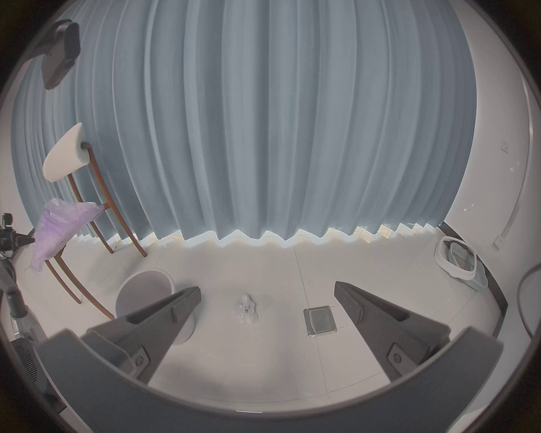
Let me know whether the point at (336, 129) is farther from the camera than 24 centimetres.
Yep.
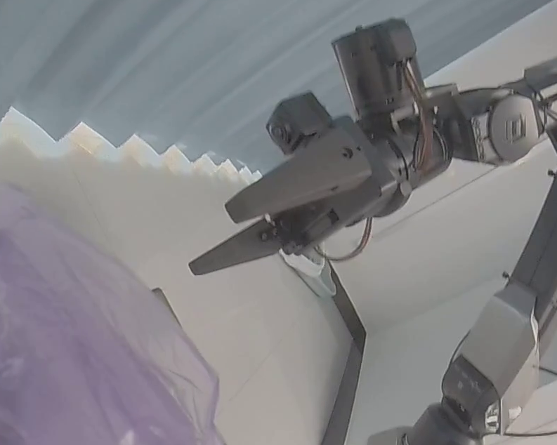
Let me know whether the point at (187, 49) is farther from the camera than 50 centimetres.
Yep.
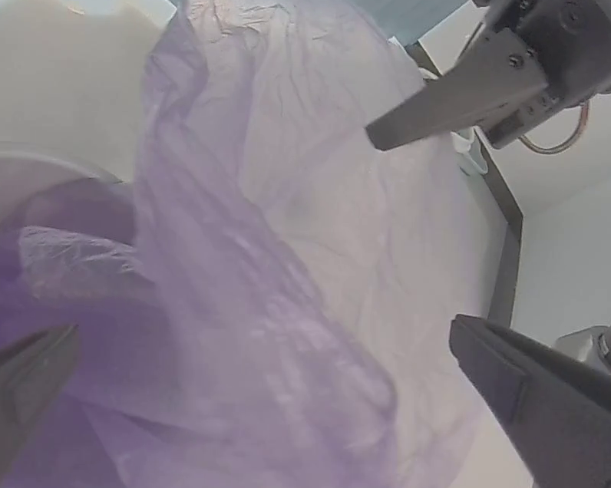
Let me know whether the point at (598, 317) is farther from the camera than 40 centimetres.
Yep.
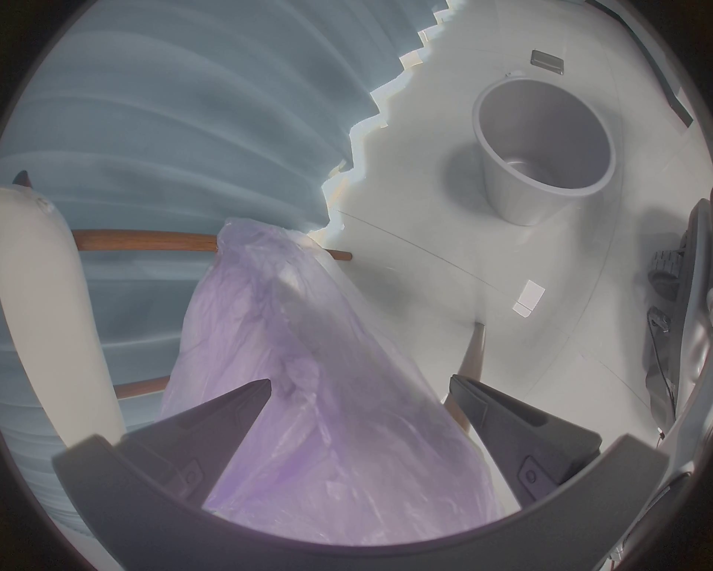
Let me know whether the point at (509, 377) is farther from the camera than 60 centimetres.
Nope.
